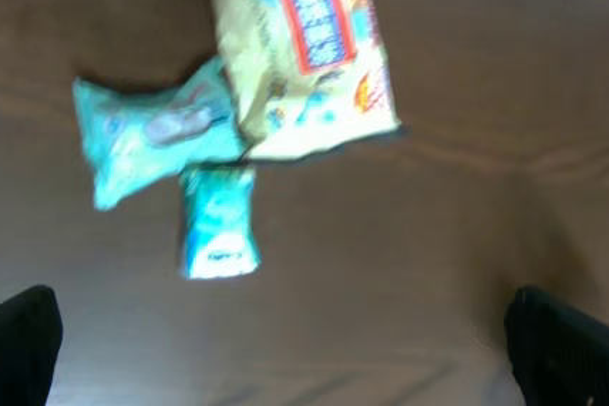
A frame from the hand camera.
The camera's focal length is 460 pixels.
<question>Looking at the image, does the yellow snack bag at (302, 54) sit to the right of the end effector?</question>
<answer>yes</answer>
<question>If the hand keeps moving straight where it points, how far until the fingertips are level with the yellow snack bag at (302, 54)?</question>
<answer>In the gripper's forward direction, the gap from the tips to the yellow snack bag at (302, 54) measures 269 millimetres.</answer>
